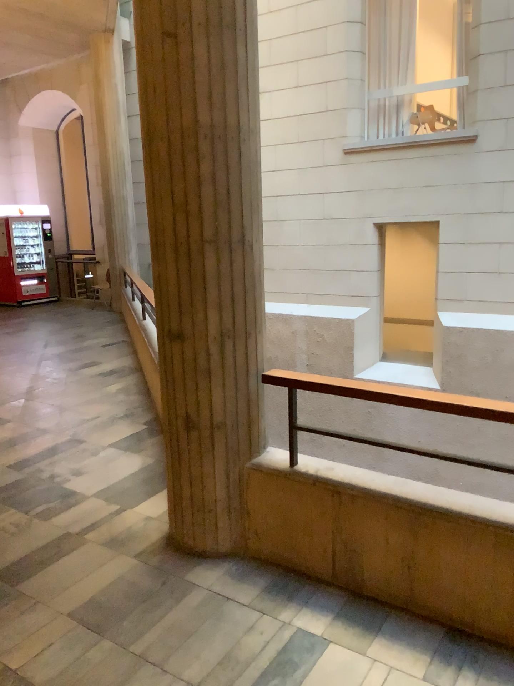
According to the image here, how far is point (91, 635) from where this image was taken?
2275mm

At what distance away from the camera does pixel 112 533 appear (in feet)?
9.90

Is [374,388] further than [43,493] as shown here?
No

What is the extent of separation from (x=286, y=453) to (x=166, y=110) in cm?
164

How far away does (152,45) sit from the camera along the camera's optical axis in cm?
237

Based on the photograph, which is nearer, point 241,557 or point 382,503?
point 382,503

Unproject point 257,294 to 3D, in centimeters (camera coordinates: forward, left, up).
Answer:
(269, -1, 19)

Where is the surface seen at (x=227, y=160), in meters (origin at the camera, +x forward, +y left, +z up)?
(2.43, 0.12, 0.75)

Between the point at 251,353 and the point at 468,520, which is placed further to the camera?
the point at 251,353

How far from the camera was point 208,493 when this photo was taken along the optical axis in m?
2.74

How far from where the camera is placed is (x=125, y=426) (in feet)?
15.0

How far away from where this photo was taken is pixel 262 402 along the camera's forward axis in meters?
2.82

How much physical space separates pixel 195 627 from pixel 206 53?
7.67ft

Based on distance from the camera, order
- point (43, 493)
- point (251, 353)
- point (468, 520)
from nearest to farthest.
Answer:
point (468, 520) → point (251, 353) → point (43, 493)

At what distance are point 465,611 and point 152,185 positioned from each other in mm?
2185

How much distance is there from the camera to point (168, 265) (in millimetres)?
2508

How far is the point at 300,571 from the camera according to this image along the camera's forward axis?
2637 millimetres

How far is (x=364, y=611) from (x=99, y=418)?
3.01 metres

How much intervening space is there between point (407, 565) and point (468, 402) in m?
0.76

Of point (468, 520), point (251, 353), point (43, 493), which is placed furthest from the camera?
point (43, 493)

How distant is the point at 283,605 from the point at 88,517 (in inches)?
52.0

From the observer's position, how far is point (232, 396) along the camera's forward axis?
2.65 m

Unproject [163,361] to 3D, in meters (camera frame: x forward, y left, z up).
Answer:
(2.60, 0.42, -0.12)
